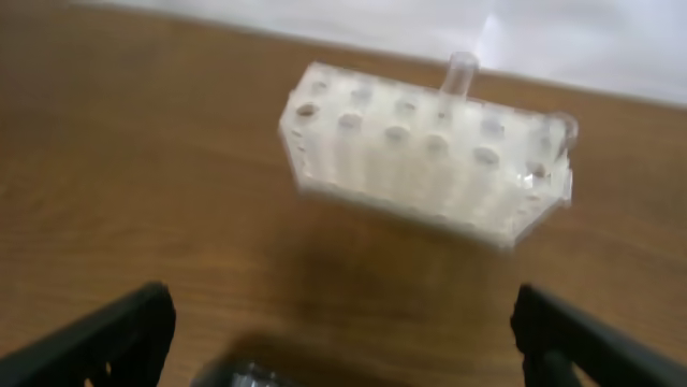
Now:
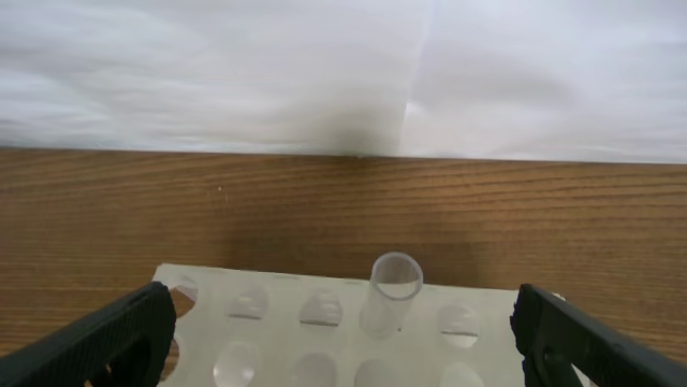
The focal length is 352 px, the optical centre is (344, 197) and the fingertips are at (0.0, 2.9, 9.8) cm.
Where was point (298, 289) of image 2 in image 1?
[393, 93]
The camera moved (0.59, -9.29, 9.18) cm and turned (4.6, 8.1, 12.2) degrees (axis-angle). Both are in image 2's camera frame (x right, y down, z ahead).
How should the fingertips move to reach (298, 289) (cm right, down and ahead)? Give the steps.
In image 1: (393, 93)
Lens distortion: small
Without the rotation = (393, 93) rotated by (-4.6, -8.1, -12.2) degrees = (323, 121)
Parallax in y = 121 - 289 = -168 px
Pixels from centre = 121 - 197 = -76 px
Depth = (focal length × move down - pixels from centre × move ahead) / parallax = (352 × (-9.29) - (-76) × 9.18) / (-168) = (-3270.08 - (-697.68)) / (-168) = -2572.4 / (-168) = 15.3 cm
Right of the camera = (x - centre x) × depth / focal length = (298 - 344) × 15.3 / 352 = -2.0 cm
Down from the camera = (y - centre y) × depth / focal length = (289 - 197) × 15.3 / 352 = 4.0 cm
From the fingertips = (right, down, depth) - fingertips = (-2.0, 4.0, 15.3) - (0.0, 2.9, 9.8) = (-2.0, 1.1, 5.5) cm
If I closed now, would that point be between the fingertips? no
